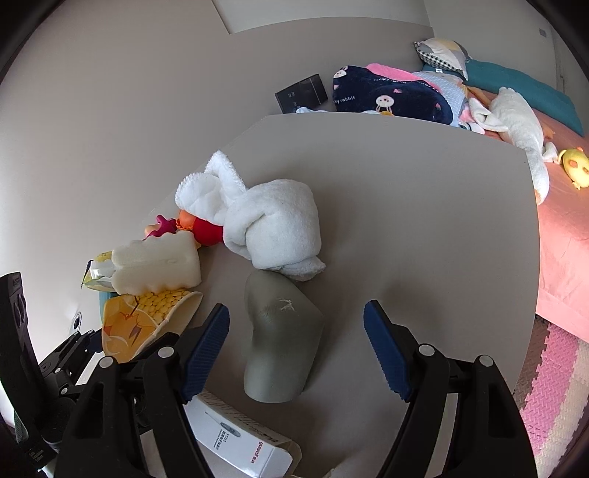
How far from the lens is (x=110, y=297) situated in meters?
0.15

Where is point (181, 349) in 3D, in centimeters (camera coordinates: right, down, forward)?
(-4.5, 4.0, 7.4)

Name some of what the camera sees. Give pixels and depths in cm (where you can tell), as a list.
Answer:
- bent grey cup [283, 338]: 9.9 cm
- white carton [239, 437]: 8.1 cm
- pink sheet [563, 257]
- knotted white towel [265, 224]: 13.2 cm

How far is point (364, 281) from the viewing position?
142 millimetres

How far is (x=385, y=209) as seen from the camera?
172mm

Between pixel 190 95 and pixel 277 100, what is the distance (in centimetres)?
20.7

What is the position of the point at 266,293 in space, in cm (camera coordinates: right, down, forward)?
(-1.5, 2.3, 11.2)

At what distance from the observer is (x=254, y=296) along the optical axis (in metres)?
0.12

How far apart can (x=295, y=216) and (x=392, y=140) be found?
0.19 metres

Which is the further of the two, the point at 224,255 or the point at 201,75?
the point at 201,75

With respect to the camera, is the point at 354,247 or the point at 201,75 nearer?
the point at 354,247

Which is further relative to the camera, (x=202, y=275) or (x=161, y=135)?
(x=161, y=135)

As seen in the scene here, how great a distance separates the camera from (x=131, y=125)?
0.815ft

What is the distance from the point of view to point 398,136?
23.0cm

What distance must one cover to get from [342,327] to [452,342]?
6.9 centimetres

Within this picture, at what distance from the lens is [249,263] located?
185 millimetres

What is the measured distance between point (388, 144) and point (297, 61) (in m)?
0.41

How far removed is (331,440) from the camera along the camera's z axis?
0.09 meters
